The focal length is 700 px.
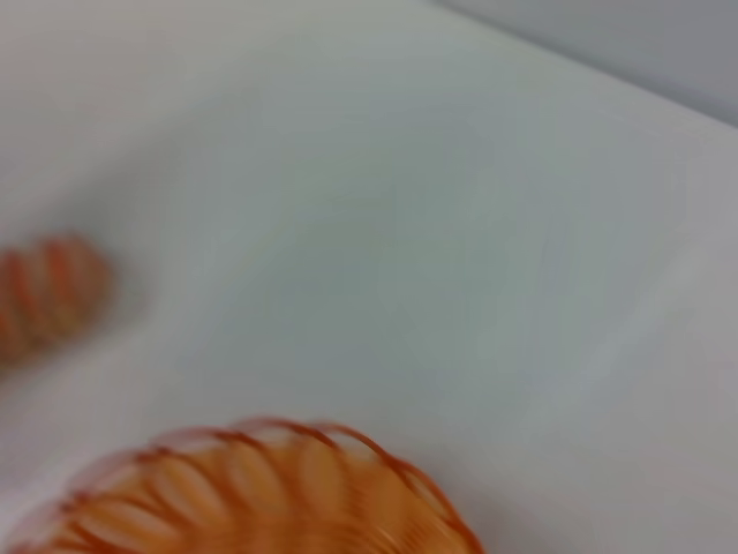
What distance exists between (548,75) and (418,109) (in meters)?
0.077

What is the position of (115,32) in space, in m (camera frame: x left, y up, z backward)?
(0.182, 0.172, -0.493)

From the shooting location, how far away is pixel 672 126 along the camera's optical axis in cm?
37.0

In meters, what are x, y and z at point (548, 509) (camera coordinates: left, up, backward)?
(-0.068, -0.092, -0.279)

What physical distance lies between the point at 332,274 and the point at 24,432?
163 mm

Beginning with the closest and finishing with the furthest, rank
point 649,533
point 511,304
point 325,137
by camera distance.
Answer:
point 649,533, point 511,304, point 325,137

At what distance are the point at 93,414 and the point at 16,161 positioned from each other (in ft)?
0.636

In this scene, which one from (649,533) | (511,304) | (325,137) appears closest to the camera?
(649,533)

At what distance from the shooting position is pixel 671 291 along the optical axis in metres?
0.322

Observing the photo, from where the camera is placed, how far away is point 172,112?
0.439 meters

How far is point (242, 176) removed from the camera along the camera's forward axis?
401mm

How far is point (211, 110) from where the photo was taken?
17.11 inches

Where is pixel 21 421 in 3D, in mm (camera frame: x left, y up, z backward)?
(169, -68, -335)

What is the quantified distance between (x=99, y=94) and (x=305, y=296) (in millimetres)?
223

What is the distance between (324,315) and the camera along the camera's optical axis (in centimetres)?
34.2

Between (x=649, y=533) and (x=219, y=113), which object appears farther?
(x=219, y=113)

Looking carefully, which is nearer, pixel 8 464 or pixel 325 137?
pixel 8 464

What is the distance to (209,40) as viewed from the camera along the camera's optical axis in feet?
1.549

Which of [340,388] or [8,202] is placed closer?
[340,388]

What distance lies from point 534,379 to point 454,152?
0.458 ft

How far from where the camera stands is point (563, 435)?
0.964ft

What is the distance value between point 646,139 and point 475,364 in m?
0.157

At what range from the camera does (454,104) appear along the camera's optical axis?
40.5 centimetres
